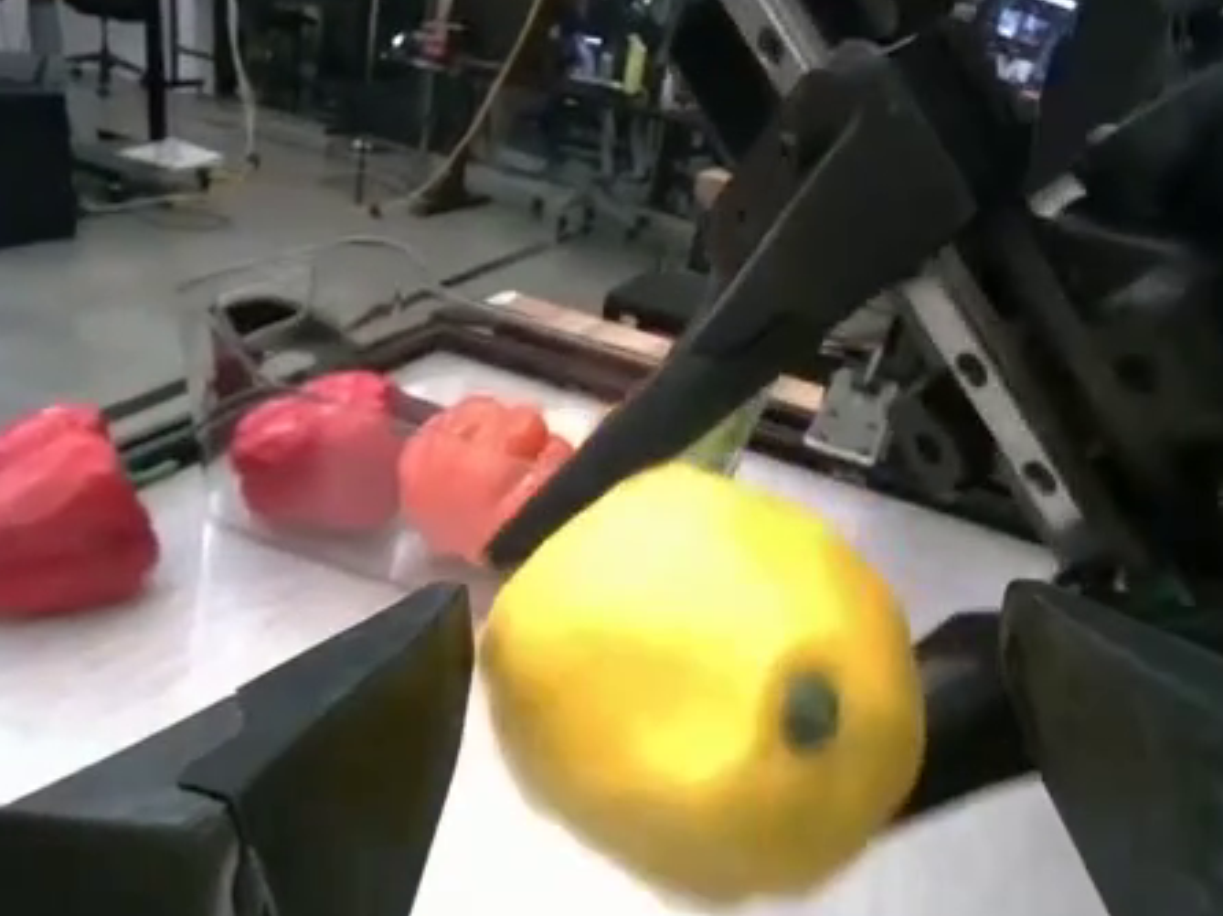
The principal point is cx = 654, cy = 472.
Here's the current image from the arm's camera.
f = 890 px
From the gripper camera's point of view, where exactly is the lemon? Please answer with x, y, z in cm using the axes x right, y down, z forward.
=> (0.5, 2.2, 10.0)
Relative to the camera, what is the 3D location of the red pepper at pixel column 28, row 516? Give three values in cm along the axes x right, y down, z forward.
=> (-22.7, 1.6, 31.8)
